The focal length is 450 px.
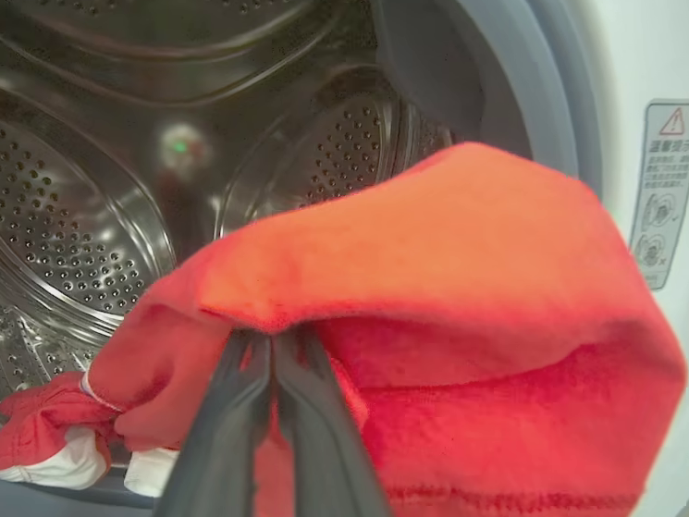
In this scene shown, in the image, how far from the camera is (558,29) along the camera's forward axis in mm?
151

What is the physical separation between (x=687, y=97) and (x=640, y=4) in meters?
0.041

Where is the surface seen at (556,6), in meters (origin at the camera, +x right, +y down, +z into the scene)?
(0.064, -0.077, 0.149)

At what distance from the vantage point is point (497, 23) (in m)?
0.142

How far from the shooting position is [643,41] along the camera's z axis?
6.46 inches

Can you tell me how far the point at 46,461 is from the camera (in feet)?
0.684

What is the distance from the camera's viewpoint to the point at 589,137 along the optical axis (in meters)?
0.173

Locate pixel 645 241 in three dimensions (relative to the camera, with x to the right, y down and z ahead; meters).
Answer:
(0.122, -0.006, 0.204)

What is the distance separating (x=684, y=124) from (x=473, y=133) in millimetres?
79

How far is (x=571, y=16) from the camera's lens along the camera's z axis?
0.152 metres

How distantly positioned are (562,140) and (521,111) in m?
0.022

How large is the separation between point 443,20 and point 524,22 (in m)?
0.024

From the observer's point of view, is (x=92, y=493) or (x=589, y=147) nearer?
(x=589, y=147)

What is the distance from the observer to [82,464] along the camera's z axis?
223 mm

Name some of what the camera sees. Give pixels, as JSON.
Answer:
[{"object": "steel drum", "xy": [67, 144]}, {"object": "clothes", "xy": [467, 320]}]

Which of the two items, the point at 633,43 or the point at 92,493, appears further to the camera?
the point at 92,493

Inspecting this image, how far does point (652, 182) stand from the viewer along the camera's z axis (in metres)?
0.191

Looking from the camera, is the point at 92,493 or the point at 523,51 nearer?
the point at 523,51
